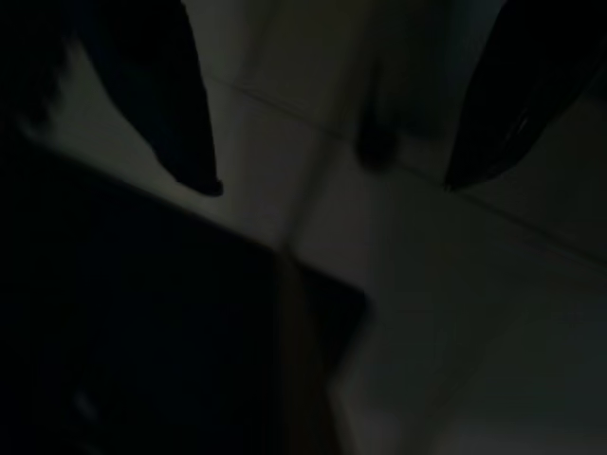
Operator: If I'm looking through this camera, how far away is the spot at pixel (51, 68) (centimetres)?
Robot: 63.6 cm
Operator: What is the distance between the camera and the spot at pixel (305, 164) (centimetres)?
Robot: 65.3 cm
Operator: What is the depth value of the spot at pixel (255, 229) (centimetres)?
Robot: 67.5 cm
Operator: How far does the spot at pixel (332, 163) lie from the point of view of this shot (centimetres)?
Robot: 65.1 cm
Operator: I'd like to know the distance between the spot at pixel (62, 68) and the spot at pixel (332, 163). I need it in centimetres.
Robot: 49.2 cm
